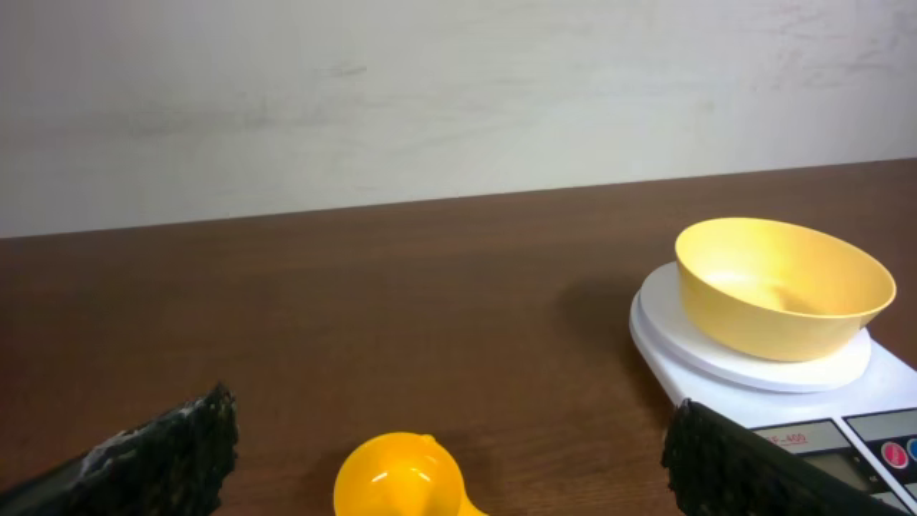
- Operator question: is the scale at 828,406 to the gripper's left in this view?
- no
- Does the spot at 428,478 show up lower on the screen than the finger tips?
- yes
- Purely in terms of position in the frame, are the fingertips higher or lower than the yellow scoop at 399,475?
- higher
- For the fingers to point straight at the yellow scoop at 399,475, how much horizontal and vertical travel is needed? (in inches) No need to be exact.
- 1 inch to the left and 6 inches down
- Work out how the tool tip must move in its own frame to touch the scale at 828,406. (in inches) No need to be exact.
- 9 inches right; 5 inches down; 5 inches forward
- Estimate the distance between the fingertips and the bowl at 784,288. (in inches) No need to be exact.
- 13 inches
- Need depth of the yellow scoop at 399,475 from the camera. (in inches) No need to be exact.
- 10 inches
